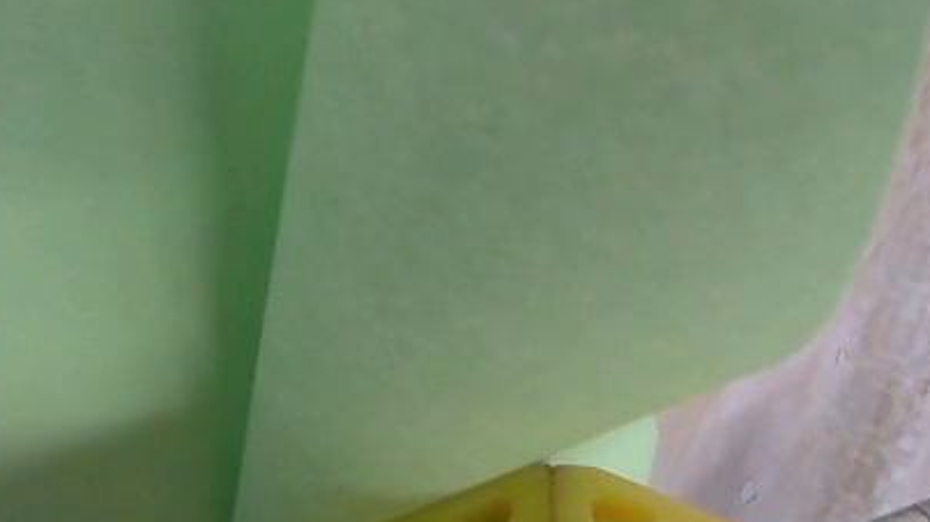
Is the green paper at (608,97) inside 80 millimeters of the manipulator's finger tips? yes
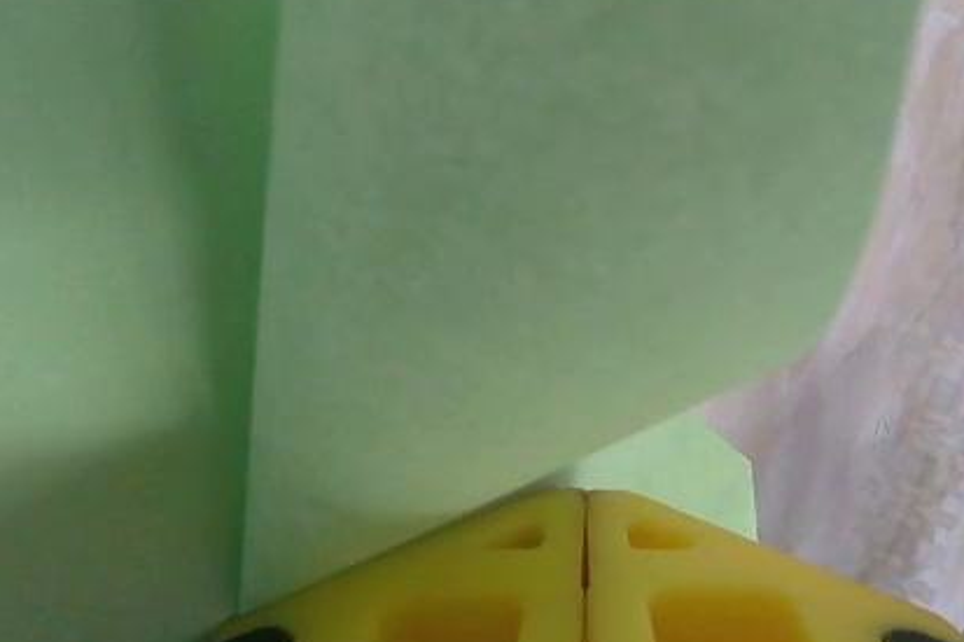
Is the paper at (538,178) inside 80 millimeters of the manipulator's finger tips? yes
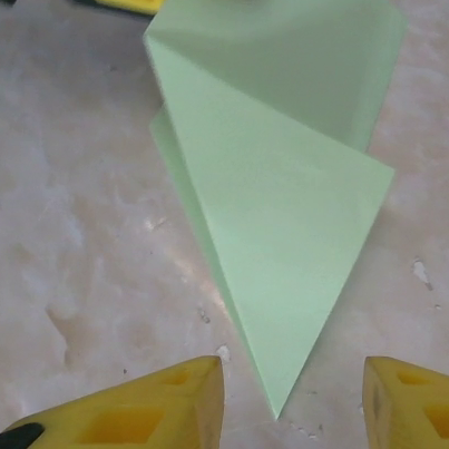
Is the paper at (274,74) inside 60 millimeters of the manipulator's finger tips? no
